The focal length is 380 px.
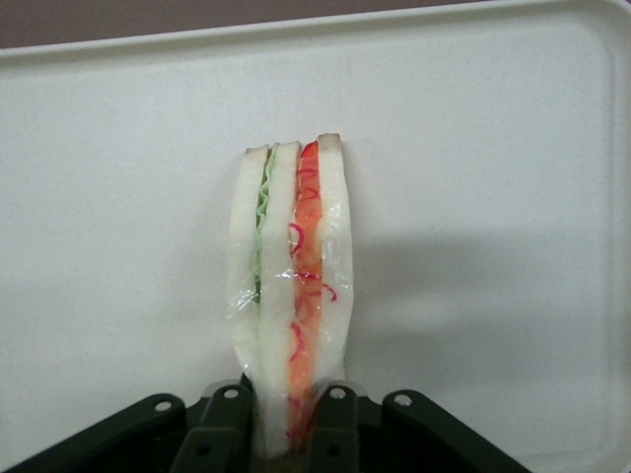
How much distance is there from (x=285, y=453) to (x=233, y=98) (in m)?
0.161

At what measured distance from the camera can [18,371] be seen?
210 mm

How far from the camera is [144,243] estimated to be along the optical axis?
202 mm

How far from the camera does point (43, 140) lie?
0.635 ft

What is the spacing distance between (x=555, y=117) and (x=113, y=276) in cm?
24.7

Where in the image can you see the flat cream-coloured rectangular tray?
[493,197]

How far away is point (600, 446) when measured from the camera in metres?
0.223

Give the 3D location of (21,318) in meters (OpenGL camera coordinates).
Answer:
(-0.161, -0.042, -0.206)

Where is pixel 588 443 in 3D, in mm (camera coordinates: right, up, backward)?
(158, -118, -223)

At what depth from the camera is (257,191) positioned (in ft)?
0.523

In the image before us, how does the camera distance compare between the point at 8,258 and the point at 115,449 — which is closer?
the point at 115,449

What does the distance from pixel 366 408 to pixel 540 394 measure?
0.157m

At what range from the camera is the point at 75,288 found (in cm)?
20.5

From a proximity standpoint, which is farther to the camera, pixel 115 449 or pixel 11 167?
pixel 11 167

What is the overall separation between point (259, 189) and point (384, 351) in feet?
0.379

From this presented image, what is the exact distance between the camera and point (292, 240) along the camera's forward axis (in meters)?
0.143

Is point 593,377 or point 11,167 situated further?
point 593,377

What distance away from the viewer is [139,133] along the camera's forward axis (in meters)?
0.194
